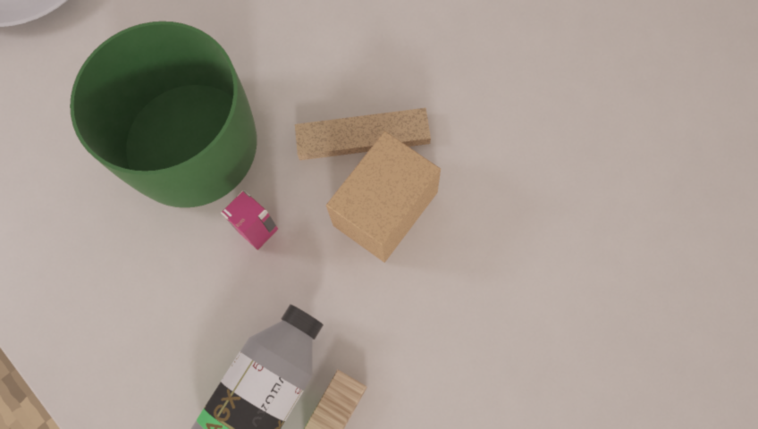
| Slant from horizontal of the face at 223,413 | 17° |
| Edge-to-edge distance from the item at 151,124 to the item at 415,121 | 3.3 cm |
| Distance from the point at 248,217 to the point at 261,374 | 11.6 cm |
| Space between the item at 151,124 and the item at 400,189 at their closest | 8.3 cm |
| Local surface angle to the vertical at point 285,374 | 58° |
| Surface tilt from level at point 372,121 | 0° |
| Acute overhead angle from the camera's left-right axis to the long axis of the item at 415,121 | 7° |
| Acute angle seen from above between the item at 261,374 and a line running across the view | 59° |
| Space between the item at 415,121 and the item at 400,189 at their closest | 0.8 cm |
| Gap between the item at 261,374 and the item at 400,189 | 6.9 cm |
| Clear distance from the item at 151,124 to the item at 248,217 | 2.4 cm |
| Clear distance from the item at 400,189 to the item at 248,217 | 4.5 cm |
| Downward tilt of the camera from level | 73° |
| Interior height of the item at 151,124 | 9.1 cm |
